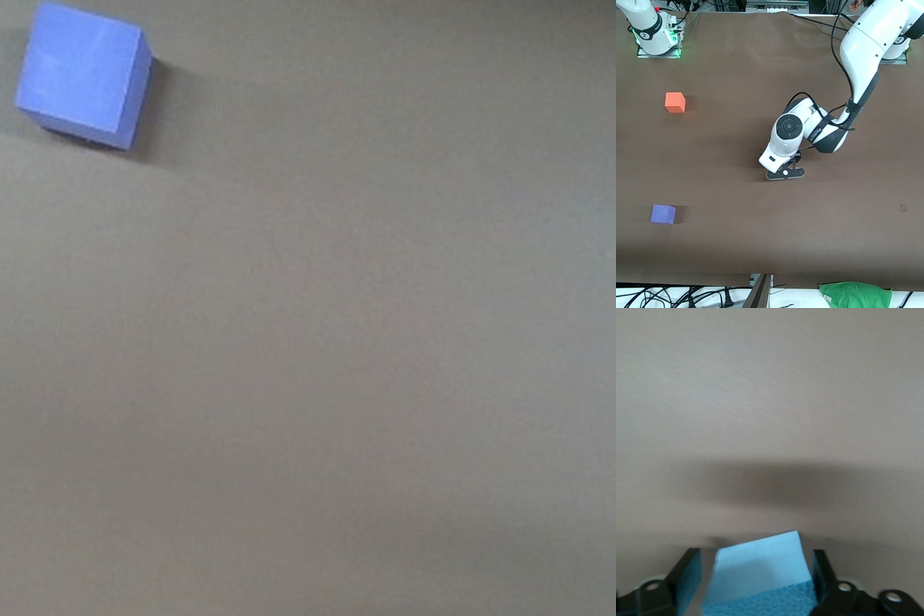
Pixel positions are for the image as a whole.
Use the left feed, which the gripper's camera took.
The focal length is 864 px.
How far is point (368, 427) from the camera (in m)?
0.558
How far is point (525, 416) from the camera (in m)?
0.557
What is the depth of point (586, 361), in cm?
55.3
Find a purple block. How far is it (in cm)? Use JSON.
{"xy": [83, 72], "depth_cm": 47.7}
